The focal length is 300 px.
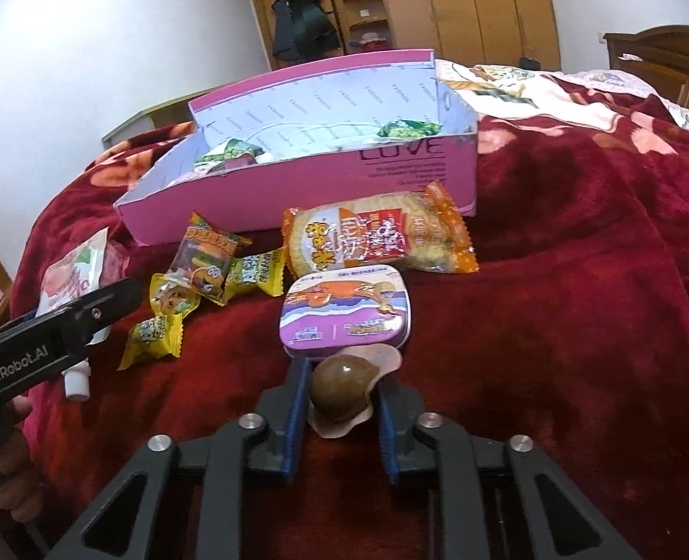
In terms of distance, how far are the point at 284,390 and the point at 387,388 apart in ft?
0.111

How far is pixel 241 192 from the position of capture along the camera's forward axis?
0.563ft

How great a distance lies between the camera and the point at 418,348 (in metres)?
0.120

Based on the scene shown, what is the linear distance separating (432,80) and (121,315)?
1.001ft

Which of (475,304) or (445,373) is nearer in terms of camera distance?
(445,373)

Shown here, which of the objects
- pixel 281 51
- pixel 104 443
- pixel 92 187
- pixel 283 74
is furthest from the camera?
pixel 281 51

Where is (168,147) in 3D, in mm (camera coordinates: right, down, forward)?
(-302, -230, 423)

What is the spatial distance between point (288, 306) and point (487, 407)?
0.097 m

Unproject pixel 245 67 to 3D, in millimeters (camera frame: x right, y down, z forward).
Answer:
(-962, -2090, 2330)

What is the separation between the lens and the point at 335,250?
15.4 centimetres

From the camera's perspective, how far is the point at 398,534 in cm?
6.6

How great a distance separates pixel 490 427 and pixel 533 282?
0.241ft

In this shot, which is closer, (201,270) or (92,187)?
(201,270)

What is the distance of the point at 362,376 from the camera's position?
0.099 m

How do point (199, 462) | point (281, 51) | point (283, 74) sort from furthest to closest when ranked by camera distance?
point (281, 51) > point (283, 74) > point (199, 462)

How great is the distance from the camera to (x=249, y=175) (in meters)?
0.162

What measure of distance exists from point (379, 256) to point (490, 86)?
2.115 ft

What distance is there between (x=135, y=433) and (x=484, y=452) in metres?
0.145

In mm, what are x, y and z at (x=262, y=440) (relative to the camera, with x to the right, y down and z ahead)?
(-22, 44, 73)

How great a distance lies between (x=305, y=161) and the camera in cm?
15.2

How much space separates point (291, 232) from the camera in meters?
0.167

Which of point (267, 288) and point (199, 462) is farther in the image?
point (267, 288)

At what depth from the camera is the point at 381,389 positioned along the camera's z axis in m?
0.094
